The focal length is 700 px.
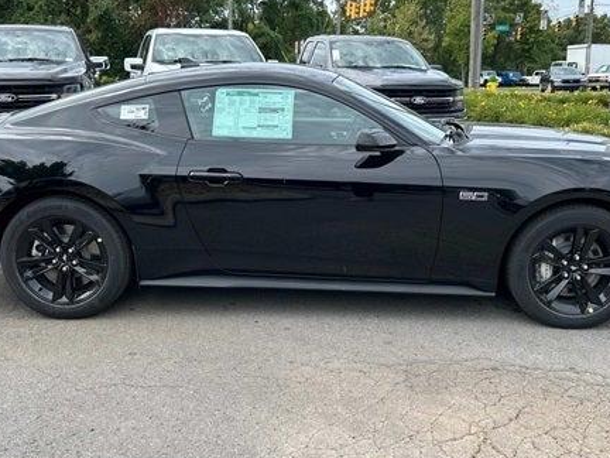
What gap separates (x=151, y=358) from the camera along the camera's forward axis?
371 cm

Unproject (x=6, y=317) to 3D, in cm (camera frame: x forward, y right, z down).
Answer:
(427, -178, 52)

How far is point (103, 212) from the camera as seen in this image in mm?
4115

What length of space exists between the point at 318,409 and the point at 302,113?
1733 millimetres

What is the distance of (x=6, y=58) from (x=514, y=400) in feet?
29.1

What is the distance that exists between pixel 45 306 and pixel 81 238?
451mm

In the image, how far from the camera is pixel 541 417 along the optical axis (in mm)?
3137

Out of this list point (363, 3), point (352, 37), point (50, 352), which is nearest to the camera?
point (50, 352)

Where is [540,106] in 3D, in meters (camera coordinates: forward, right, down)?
(12.84, 4.36, -2.26)

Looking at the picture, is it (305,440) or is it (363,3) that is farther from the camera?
(363,3)

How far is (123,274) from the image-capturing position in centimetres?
417

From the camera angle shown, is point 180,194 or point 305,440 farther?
point 180,194

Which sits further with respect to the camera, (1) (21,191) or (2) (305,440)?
(1) (21,191)

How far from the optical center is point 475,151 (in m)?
4.03

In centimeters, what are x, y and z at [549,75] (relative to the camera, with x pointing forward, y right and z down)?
(4443, 1574, -984)

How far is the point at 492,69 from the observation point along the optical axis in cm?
7515

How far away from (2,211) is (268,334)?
5.62ft

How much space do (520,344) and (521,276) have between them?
15.5 inches

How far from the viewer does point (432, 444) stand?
2.95m

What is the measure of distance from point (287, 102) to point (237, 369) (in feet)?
5.15

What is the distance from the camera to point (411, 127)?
413cm

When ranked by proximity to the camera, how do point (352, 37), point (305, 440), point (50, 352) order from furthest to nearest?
point (352, 37), point (50, 352), point (305, 440)

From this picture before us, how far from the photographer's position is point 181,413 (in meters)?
3.19
